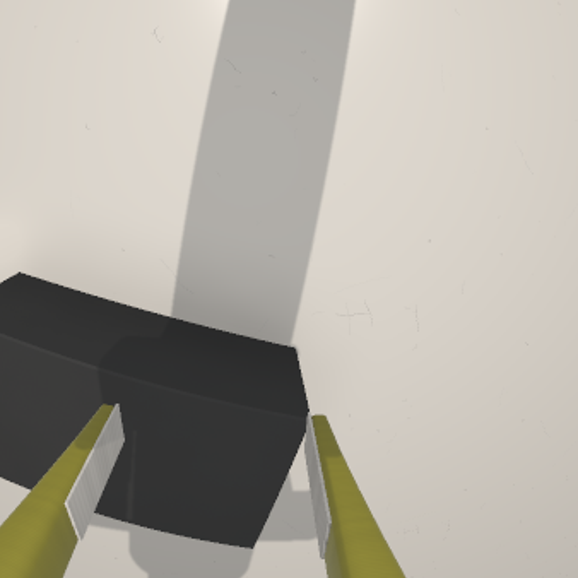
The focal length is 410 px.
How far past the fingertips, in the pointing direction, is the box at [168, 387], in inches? About 0.5 inches, forward only.
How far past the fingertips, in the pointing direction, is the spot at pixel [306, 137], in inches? About 2.7 inches, forward only.
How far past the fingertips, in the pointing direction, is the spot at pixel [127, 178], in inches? About 2.6 inches, forward only.
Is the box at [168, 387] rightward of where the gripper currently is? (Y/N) N
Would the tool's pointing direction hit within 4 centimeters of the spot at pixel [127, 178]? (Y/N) N
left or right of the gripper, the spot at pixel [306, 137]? I'm going with right.
